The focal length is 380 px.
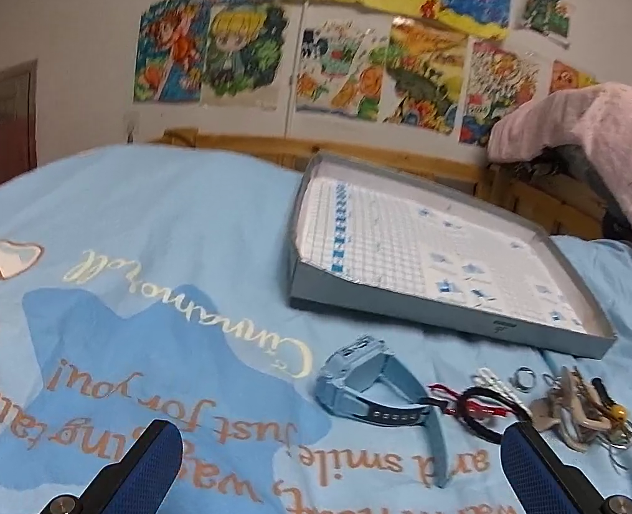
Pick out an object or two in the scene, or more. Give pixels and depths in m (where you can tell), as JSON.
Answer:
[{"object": "light blue watch", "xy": [370, 392]}, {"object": "grey tray", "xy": [349, 305], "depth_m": 0.295}, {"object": "small ring", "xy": [524, 377]}]

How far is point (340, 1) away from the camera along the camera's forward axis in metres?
1.018

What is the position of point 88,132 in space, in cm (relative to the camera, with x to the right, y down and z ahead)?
(-82.8, -48.2, 117.1)

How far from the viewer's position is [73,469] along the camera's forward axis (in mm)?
122

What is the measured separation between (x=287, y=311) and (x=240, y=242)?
0.081 meters

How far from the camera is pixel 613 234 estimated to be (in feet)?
2.028

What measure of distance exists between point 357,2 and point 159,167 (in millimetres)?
989

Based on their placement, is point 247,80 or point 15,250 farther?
point 247,80

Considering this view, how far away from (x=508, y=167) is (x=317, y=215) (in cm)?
94.6

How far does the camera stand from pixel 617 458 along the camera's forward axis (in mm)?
183

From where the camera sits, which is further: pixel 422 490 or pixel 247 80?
pixel 247 80

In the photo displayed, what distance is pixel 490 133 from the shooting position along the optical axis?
117.2 cm

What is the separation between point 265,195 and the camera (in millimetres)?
398

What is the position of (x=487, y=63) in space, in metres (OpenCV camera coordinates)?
(0.549, -0.671, 1.078)

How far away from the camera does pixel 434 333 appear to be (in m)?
0.311

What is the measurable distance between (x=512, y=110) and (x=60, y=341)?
1.374 metres

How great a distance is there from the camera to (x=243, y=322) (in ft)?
0.889

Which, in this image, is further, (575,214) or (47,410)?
(575,214)
